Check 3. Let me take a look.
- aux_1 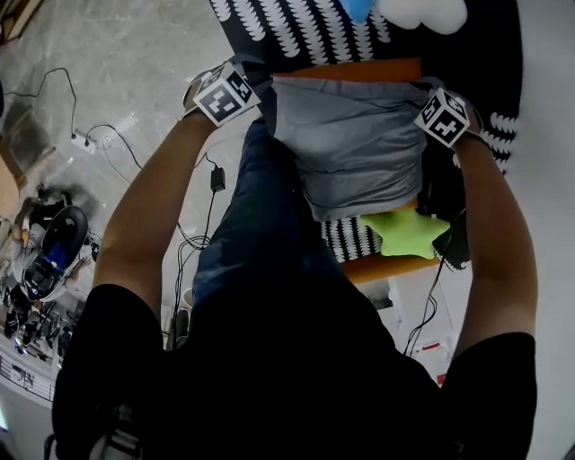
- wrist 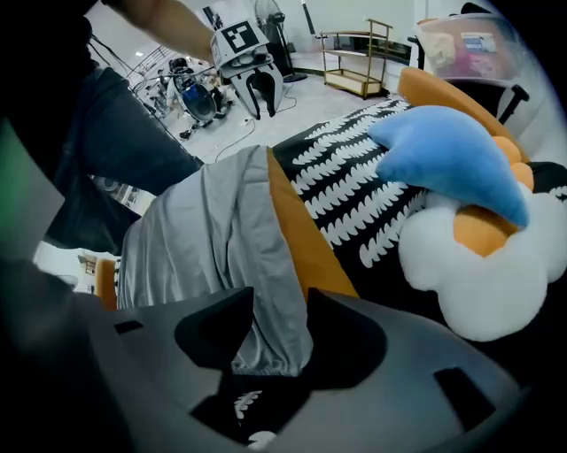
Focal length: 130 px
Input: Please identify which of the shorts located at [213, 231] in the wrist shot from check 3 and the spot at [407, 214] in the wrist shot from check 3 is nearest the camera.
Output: shorts located at [213, 231] in the wrist shot from check 3
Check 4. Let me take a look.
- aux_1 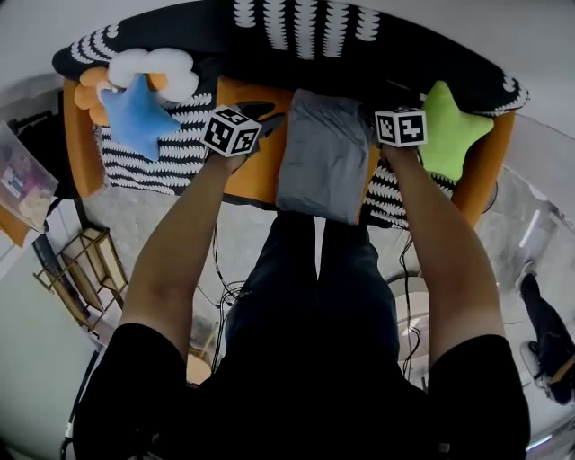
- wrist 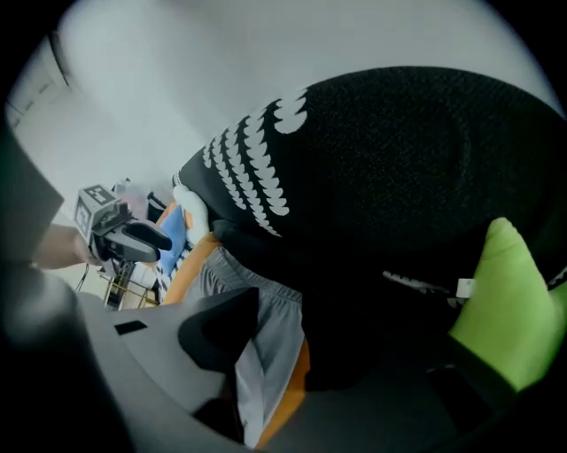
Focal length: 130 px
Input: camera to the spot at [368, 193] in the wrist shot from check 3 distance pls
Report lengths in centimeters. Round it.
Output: 22
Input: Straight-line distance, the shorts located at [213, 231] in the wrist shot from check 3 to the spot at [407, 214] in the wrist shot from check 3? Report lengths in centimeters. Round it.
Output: 31
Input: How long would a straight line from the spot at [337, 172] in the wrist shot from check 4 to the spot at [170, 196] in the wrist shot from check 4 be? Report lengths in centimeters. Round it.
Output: 177
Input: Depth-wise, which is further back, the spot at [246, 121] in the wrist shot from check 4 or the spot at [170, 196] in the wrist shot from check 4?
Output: spot at [170, 196] in the wrist shot from check 4
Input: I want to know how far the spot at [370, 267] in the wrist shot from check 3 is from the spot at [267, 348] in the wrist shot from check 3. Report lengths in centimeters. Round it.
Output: 19
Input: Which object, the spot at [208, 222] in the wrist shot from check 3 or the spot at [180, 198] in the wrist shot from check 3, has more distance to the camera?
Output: spot at [180, 198] in the wrist shot from check 3
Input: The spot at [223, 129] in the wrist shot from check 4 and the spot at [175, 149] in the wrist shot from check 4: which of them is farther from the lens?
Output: spot at [175, 149] in the wrist shot from check 4
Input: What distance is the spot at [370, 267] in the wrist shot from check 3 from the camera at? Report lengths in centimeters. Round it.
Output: 19
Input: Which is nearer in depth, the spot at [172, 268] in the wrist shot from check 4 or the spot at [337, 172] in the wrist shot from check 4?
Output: spot at [337, 172] in the wrist shot from check 4
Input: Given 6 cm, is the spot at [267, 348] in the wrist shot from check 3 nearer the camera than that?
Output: No.
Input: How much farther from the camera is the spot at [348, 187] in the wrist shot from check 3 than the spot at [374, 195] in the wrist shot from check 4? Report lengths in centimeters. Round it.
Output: 11
